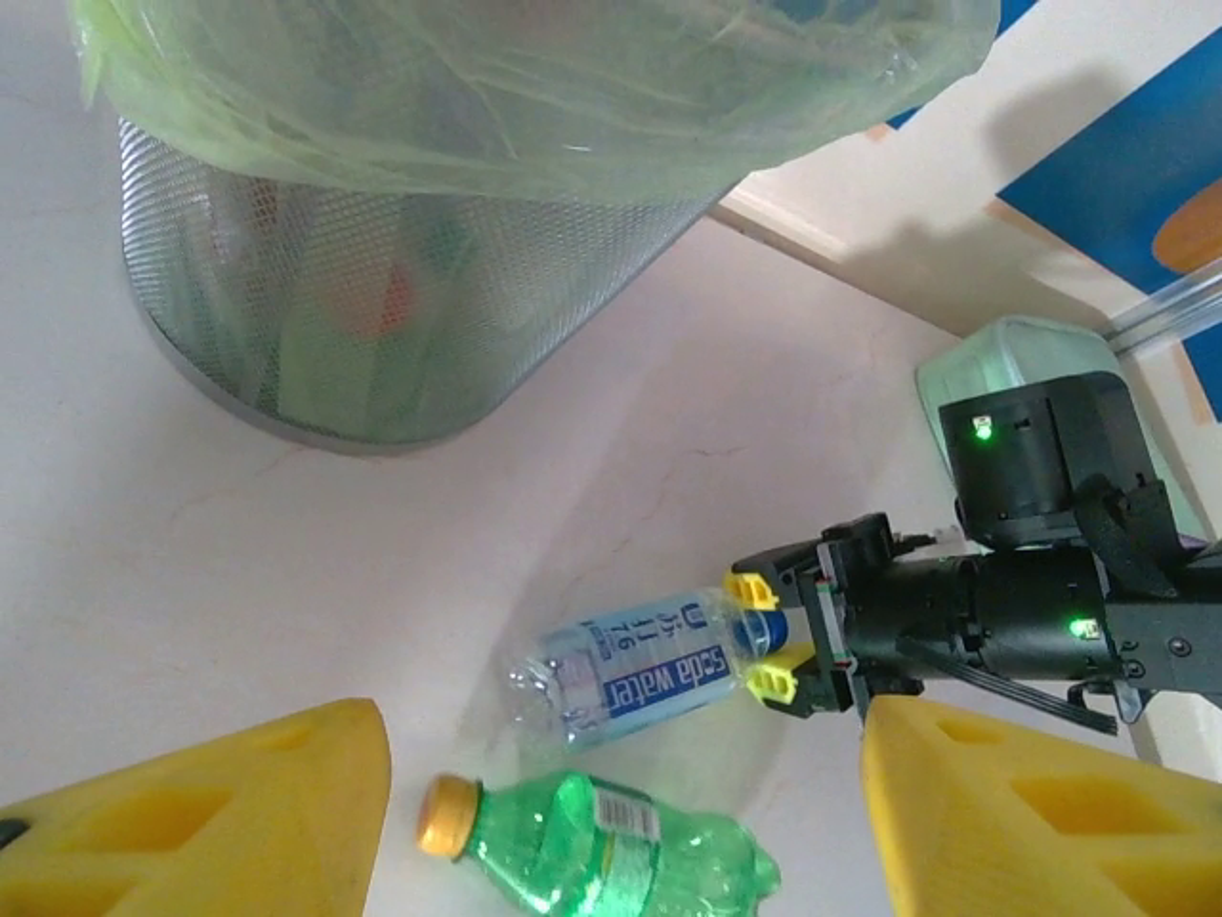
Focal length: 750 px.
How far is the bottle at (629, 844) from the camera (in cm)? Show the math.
Real size ≈ 15.0 cm
Endpoints: (419, 844), (757, 844)
Size in the image = 757 - 419 = 338 px
Depth = focal length × real size / size in the image = 750 × 15.0 / 338 = 33.3 cm
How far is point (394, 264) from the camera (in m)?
0.231
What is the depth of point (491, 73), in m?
0.153
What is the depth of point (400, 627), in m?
0.354
